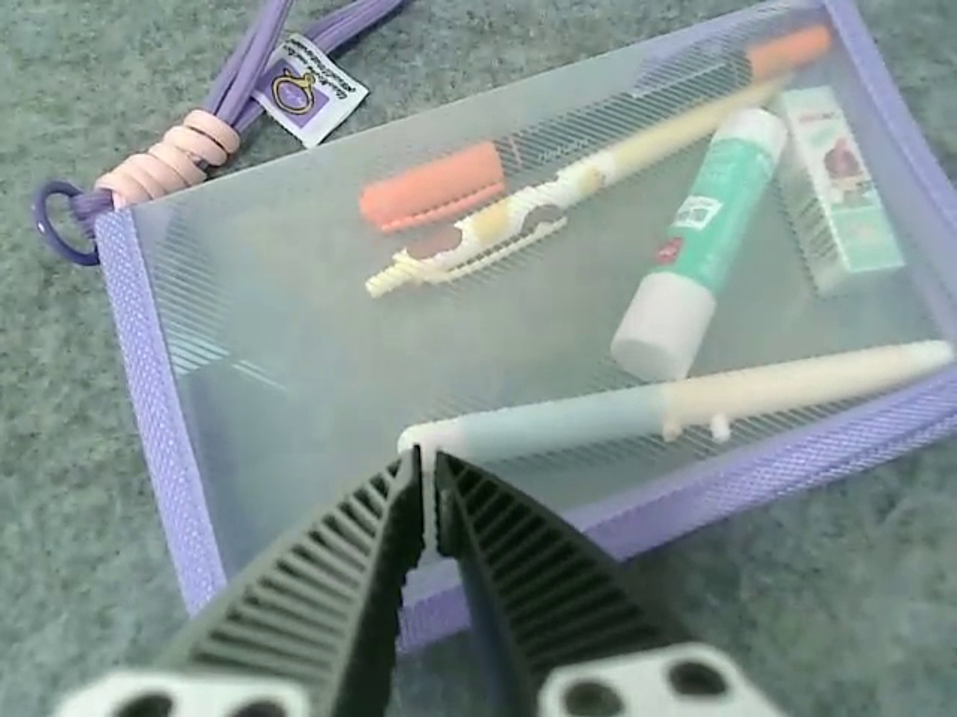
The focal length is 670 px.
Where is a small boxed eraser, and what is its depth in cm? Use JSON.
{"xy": [838, 202], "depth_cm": 18.5}
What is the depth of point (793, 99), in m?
0.198
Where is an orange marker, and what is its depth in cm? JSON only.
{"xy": [435, 182], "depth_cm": 19.3}
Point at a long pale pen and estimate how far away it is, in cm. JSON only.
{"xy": [673, 411], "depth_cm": 16.4}
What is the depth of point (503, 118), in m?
0.207
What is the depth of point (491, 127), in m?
0.205
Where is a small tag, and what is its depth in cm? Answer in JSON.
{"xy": [310, 102], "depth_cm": 21.3}
